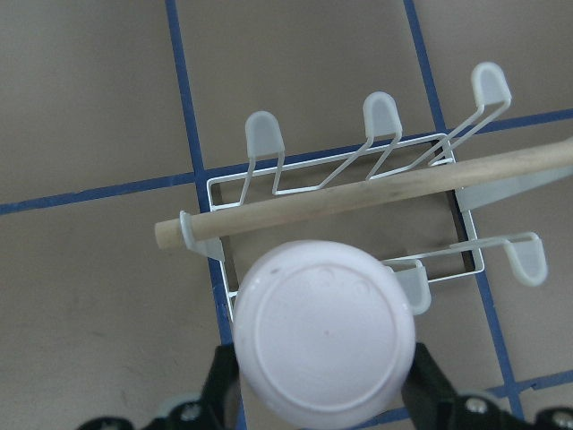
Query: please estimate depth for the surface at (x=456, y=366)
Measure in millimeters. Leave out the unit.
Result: 369
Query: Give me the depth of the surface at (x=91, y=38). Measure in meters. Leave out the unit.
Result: 0.406
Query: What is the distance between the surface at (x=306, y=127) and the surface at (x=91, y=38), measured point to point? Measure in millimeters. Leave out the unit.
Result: 228
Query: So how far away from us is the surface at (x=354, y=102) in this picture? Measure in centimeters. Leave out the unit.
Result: 40.4
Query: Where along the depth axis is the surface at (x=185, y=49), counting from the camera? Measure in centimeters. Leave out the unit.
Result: 40.8
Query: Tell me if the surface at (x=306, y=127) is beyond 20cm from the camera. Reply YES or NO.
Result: YES
